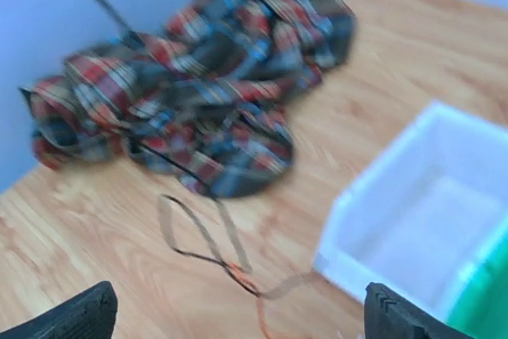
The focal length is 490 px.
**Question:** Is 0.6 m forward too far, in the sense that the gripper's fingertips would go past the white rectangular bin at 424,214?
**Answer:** yes

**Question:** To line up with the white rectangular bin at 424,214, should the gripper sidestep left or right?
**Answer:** right

